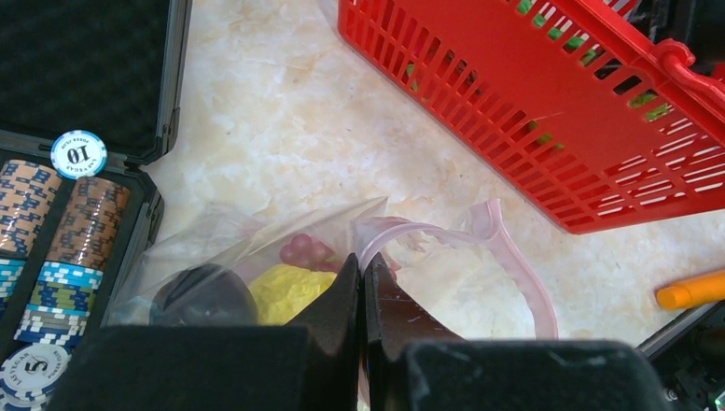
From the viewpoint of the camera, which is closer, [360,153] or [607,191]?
[607,191]

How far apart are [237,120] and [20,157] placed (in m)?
0.184

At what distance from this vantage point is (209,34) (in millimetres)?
456

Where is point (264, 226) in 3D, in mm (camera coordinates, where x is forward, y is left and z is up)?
(397, 96, -21)

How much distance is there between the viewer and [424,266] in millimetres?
425

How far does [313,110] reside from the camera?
1.491 ft

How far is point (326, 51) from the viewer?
485mm

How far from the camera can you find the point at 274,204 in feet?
1.340

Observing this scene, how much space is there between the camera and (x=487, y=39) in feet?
1.138

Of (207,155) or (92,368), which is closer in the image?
(92,368)

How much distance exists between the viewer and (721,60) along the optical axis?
0.302 m

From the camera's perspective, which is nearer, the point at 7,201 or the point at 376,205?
the point at 7,201

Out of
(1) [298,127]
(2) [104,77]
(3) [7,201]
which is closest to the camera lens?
(3) [7,201]

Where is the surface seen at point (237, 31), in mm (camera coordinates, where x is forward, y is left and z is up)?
(465, 144, 201)

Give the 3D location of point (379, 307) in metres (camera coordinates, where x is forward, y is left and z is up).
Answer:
(0.092, -0.004, -0.023)

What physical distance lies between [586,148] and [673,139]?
0.232 ft

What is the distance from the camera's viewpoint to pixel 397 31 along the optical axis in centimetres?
42.0

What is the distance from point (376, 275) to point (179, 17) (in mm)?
297

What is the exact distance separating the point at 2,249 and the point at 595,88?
17.88 inches

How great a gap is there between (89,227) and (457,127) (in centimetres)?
37.1

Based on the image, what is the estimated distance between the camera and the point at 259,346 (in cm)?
3.2

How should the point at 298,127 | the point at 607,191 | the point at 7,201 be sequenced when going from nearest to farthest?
the point at 7,201 → the point at 607,191 → the point at 298,127

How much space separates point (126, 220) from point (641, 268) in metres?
0.564
